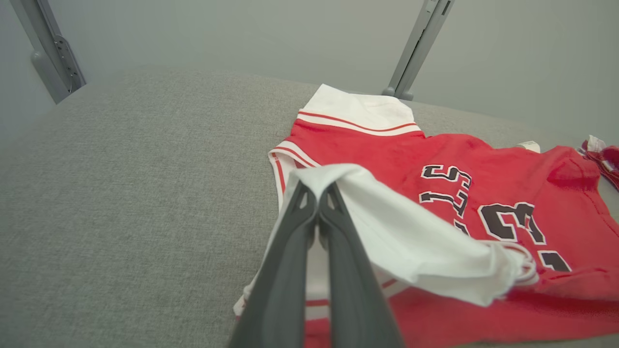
Input: How far off is the spot at (506, 111) from the spot at (76, 98), in m?
Output: About 1.141 metres.
Input: How far off is the spot at (519, 191) from the spot at (350, 257), in m?
Output: About 0.291 metres.
Input: How far off is the spot at (537, 48) from the spot at (403, 42), in m?
Output: About 0.422 metres.
Input: Please report the distance between the lens and the spot at (403, 42). Measure in m.
Output: About 0.666 metres.
Input: What's the depth of the spot at (506, 111) in this frame, in m?
Output: About 0.828 metres.
Input: How far does the spot at (396, 183) lie from the point of view of this shot, in m?
Output: About 0.233 metres.
